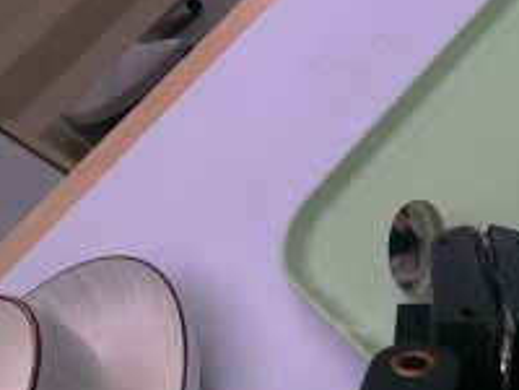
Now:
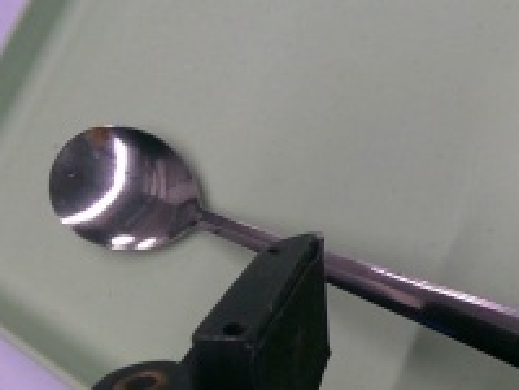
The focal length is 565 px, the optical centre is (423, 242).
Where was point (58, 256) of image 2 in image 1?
[375, 288]
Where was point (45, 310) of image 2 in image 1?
[361, 325]
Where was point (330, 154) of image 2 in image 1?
out of view
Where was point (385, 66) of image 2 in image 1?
out of view
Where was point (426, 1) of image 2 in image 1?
out of view
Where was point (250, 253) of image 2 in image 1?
out of view
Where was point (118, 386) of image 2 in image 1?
on the gripper
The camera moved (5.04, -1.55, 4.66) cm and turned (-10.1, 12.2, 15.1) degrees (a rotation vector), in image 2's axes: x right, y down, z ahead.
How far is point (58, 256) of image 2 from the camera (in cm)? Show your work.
Match in image 1: (375, 288)
Lens distortion: small
Without the rotation = (375, 288) rotated by (10.1, -12.2, -15.1) degrees = (252, 216)
Shift in x = 252 − 58 = 194 px
Pixels from centre = 252 − 423 = -171 px
Depth = (focal length × move right − pixels from centre × move ahead) / shift = (565 × 5.04 − (-171) × 4.66) / 194 = (2847.6 − (-796.86)) / 194 = 3644.46 / 194 = 18.8 cm
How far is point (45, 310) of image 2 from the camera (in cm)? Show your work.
Match in image 1: (361, 325)
Lens distortion: small
Without the rotation = (361, 325) rotated by (10.1, -12.2, -15.1) degrees = (249, 257)
Shift in x = 249 − 45 = 204 px
Pixels from centre = 249 − 423 = -174 px
Depth = (focal length × move right − pixels from centre × move ahead) / shift = (565 × 5.04 − (-174) × 4.66) / 204 = (2847.6 − (-810.84)) / 204 = 3658.44 / 204 = 17.9 cm
